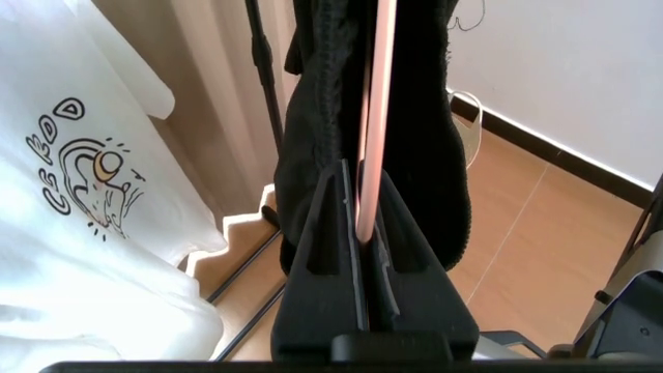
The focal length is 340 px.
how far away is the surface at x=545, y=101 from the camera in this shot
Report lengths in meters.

1.27

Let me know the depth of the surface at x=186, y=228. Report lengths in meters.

0.76

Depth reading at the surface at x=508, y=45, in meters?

1.22

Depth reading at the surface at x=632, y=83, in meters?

1.05

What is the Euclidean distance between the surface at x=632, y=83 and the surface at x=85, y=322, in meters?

1.49

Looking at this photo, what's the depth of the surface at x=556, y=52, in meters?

1.13

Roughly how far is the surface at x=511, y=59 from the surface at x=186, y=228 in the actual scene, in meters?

1.25

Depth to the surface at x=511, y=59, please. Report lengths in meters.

1.25

